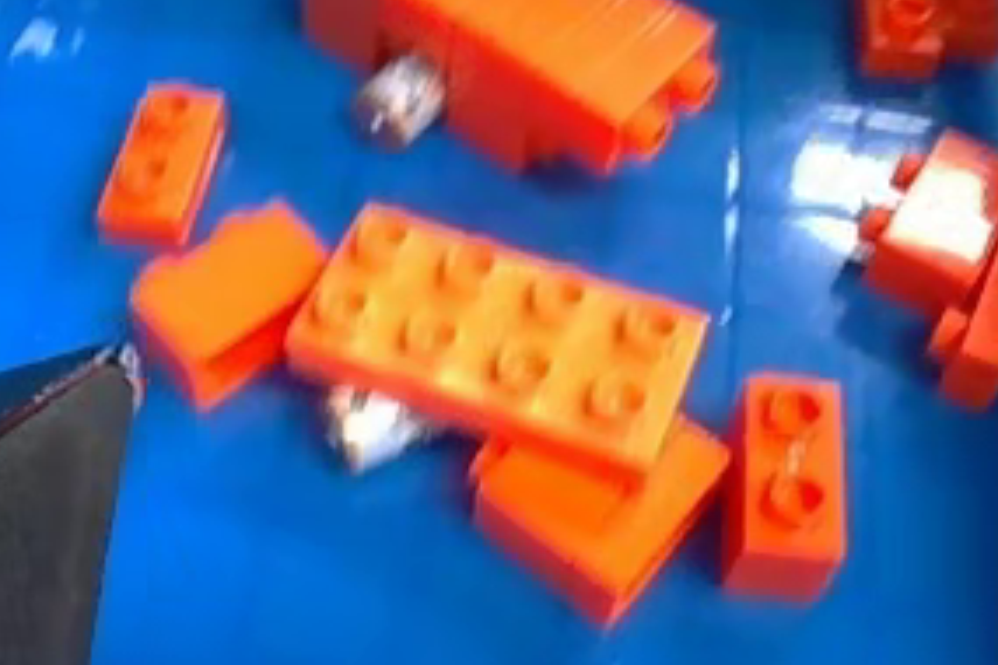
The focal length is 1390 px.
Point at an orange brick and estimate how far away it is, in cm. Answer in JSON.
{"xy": [215, 306], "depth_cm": 21.6}
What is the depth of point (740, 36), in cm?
27.6
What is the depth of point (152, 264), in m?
0.220
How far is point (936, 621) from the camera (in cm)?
21.0
